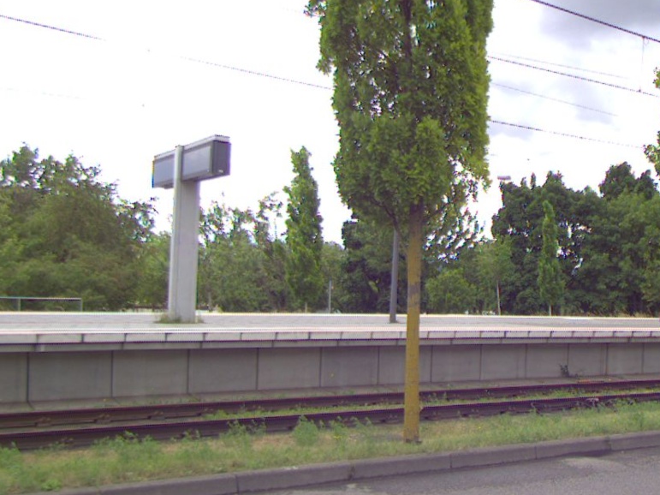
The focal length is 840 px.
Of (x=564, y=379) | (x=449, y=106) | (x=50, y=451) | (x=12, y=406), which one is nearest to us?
(x=449, y=106)

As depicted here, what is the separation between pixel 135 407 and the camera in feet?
39.8

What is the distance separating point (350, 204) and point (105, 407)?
15.7ft

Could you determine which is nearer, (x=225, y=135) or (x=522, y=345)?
(x=225, y=135)

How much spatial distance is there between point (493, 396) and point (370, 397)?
6.73 ft

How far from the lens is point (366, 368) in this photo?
15.5m

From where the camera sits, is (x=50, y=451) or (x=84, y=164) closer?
(x=50, y=451)

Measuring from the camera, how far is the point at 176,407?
12.5m

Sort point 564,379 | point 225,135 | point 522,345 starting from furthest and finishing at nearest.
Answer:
point 522,345, point 564,379, point 225,135

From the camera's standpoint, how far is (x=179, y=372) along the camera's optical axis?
13908 millimetres

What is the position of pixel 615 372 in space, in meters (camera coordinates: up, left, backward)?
(-2.59, -6.17, -17.62)

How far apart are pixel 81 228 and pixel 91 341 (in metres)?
38.0

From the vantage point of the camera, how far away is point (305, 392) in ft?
44.0

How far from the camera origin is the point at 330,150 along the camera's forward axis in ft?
31.4

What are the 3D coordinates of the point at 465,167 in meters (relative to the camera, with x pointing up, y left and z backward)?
(0.81, -1.44, -8.89)

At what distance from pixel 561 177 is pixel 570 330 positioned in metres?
38.2

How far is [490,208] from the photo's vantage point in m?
54.7

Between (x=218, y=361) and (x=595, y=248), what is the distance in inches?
1581

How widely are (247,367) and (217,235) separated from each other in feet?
49.8

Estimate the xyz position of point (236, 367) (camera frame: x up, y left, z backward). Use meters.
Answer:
(-1.96, 1.55, -14.35)

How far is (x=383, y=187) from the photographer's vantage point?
9.15 meters

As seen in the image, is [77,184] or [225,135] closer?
[225,135]

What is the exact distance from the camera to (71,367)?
43.1 feet
